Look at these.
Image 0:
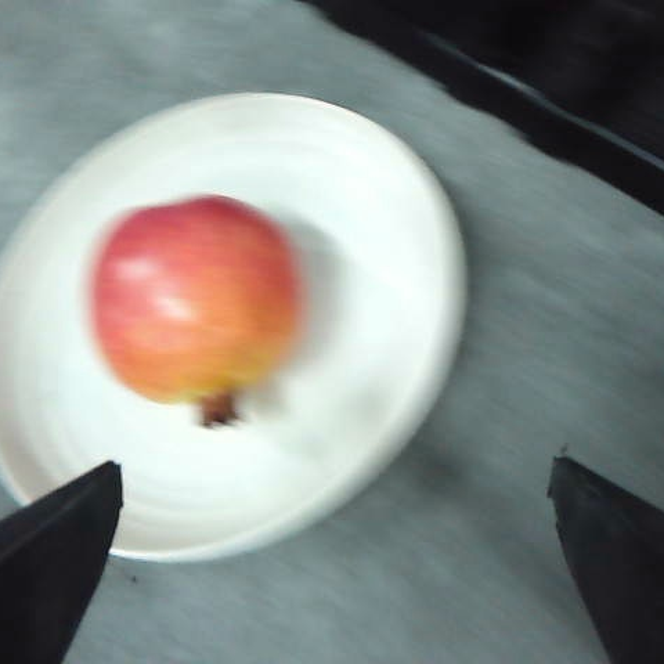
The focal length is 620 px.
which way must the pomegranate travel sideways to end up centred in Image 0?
right
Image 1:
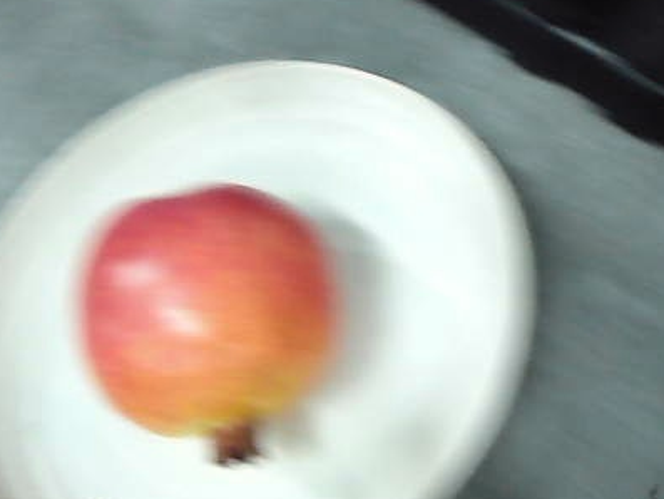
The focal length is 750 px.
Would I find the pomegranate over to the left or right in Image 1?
left
